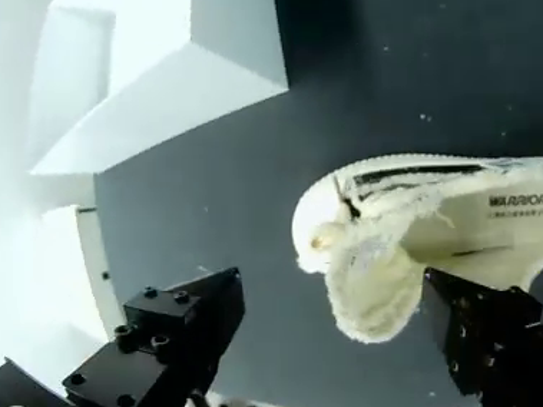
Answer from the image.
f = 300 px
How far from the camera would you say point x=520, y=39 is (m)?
0.169 m from the camera.
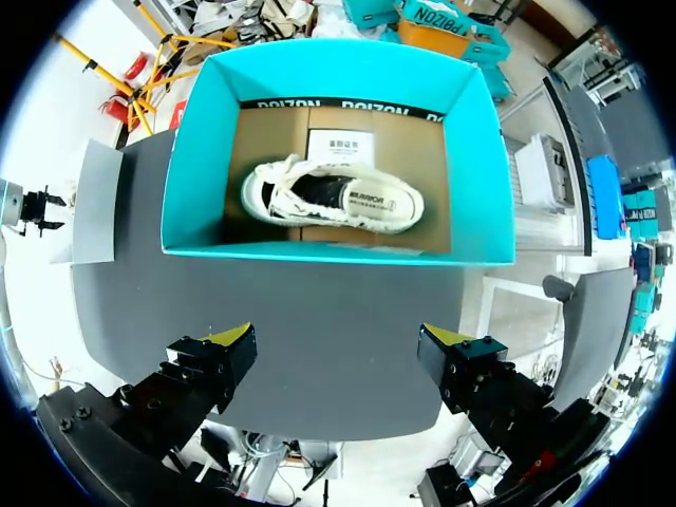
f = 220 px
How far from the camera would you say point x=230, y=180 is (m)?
0.341 m from the camera.
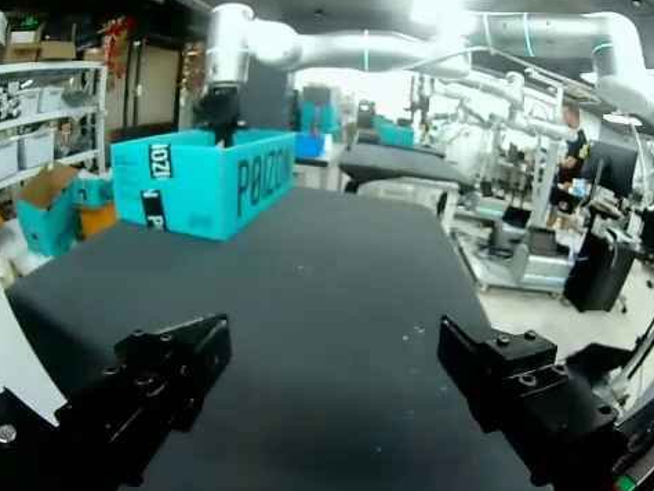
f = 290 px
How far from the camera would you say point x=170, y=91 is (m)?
3.061 m from the camera.
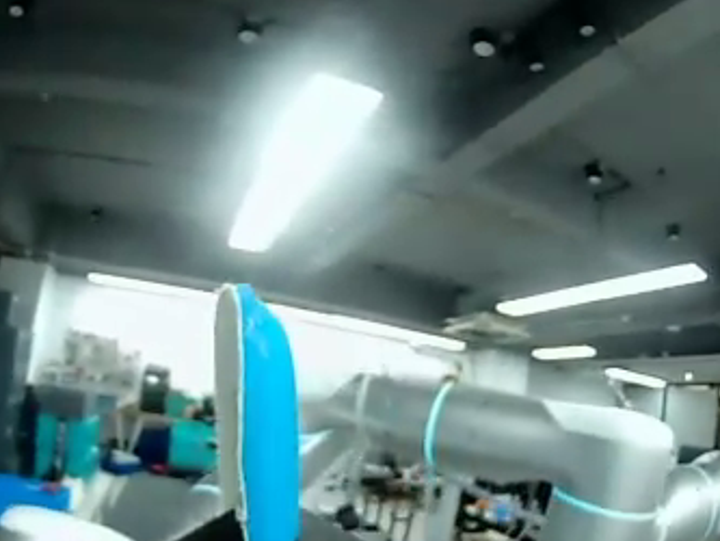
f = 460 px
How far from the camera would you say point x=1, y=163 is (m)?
3.236 m from the camera.
